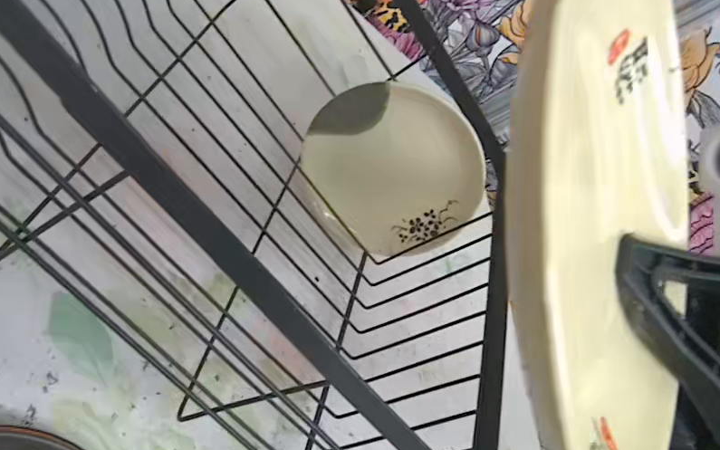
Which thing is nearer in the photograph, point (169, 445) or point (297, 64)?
point (169, 445)

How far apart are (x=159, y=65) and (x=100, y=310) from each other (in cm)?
18.6

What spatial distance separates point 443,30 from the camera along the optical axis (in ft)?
2.766

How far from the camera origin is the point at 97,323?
0.343m

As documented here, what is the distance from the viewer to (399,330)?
0.586 meters

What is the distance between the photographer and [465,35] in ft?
2.811

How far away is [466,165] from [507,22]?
0.428m

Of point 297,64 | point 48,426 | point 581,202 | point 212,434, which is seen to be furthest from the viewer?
point 297,64

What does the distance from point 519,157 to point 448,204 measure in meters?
0.391

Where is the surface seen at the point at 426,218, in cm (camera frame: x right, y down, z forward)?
(5.8, -0.4, 53.3)

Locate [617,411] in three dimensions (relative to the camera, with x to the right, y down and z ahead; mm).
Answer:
(80, 55, 184)

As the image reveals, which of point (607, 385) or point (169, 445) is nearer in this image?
point (607, 385)

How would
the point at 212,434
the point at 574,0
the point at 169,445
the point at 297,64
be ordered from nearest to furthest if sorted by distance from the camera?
the point at 574,0 → the point at 169,445 → the point at 212,434 → the point at 297,64

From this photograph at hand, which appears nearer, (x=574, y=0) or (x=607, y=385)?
(x=574, y=0)

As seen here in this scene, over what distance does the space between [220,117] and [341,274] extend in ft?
0.525

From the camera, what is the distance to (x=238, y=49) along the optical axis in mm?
536

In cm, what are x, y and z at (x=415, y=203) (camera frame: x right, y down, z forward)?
(4.7, -1.6, 52.4)

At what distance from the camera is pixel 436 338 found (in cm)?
63.9

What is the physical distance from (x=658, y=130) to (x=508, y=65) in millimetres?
748

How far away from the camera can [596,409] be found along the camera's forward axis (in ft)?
0.574

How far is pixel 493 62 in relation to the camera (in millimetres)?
911

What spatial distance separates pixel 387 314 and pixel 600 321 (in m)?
0.394

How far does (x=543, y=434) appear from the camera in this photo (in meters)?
0.137
